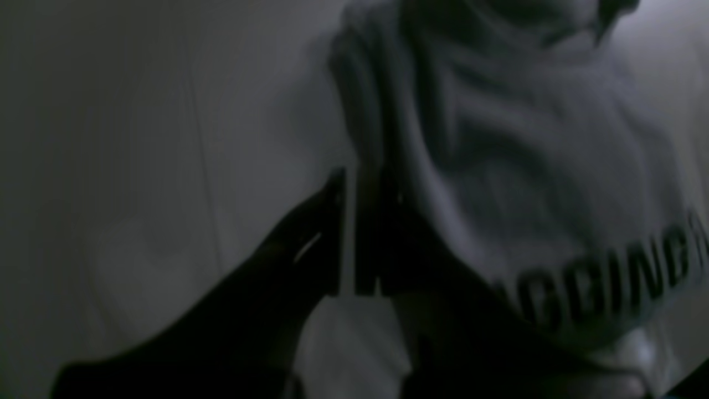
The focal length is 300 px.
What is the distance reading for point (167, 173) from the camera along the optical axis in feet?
0.551

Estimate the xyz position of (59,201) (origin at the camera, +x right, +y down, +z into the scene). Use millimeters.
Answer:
(-159, -1, 157)

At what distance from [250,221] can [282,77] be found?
0.089 metres

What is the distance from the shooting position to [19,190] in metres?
0.153

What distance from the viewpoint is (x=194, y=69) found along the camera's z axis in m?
0.175

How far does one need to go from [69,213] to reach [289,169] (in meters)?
0.117

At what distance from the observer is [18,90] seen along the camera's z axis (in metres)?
0.156

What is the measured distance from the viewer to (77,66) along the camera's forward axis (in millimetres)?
163

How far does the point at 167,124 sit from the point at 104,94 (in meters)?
0.036

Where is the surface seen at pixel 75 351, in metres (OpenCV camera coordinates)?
(-0.146, 0.076, 0.151)

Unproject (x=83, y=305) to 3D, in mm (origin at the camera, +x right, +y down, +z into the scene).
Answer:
(-144, 53, 154)

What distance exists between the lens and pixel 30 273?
0.495 ft

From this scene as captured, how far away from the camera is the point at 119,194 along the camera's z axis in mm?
162

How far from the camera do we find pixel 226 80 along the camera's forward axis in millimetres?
178

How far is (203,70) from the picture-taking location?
176 millimetres

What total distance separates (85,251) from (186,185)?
0.060 meters

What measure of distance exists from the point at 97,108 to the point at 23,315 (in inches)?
4.45

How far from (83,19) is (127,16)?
22 millimetres
